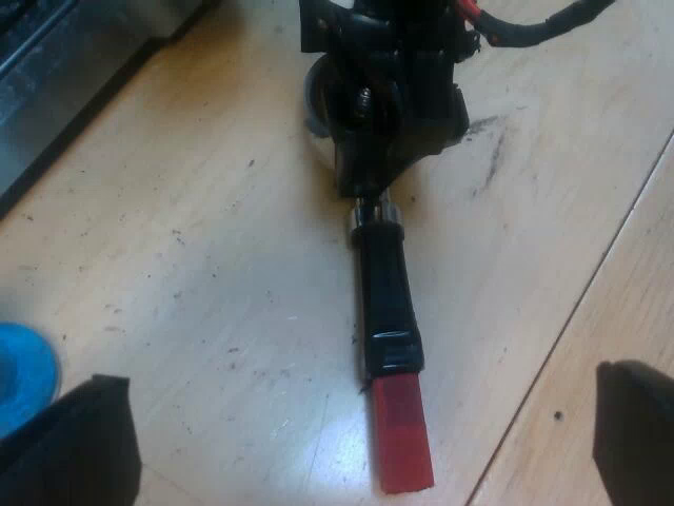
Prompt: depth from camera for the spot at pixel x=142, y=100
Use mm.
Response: 339 mm.

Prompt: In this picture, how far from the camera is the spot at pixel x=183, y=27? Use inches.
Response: 14.0 in.

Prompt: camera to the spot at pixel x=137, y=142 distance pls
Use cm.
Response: 33.0 cm.

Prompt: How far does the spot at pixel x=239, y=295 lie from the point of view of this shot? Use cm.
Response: 30.6 cm.

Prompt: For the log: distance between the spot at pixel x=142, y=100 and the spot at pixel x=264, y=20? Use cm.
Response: 8.3 cm.

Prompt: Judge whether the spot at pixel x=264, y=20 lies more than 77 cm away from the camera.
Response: Nope.

